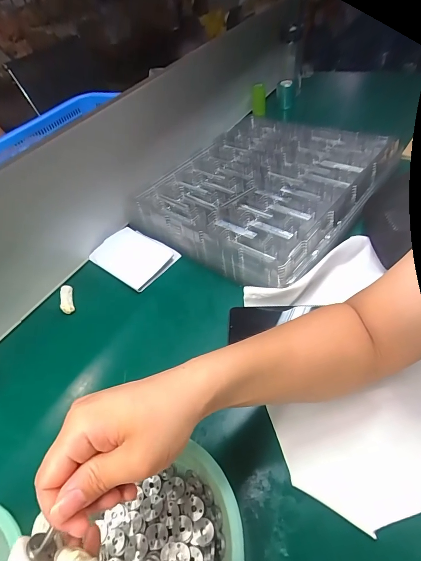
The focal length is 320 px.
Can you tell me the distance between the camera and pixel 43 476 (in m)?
0.206

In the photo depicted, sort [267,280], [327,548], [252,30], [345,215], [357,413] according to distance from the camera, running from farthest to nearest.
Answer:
[252,30] > [345,215] > [267,280] > [357,413] > [327,548]

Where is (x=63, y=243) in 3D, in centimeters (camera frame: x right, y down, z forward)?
(-28.5, -7.3, 62.6)

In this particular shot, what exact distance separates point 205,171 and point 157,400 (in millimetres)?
580

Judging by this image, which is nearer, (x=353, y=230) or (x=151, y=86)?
(x=353, y=230)

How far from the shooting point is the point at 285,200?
0.596 m

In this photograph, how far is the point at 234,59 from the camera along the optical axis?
0.829 m

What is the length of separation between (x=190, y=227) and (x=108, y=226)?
0.201 meters

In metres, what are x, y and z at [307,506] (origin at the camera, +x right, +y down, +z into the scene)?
(0.099, 0.230, 0.327)

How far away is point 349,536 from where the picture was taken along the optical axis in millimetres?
309

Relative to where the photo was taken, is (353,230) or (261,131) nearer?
(353,230)

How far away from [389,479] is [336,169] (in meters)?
0.519

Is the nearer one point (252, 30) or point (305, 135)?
point (305, 135)

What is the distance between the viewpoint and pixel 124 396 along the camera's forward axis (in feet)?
0.755

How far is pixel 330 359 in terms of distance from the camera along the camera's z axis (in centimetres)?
32.6

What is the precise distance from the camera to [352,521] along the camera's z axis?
1.009 ft

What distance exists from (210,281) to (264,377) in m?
0.278

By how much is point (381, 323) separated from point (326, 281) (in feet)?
0.558

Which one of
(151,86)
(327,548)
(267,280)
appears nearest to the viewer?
(327,548)

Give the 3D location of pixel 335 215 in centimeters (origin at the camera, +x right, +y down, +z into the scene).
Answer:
(20.6, -10.7, 53.0)

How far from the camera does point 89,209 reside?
2.027 feet

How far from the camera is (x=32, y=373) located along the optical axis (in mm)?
479

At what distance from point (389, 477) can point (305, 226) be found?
1.165 feet
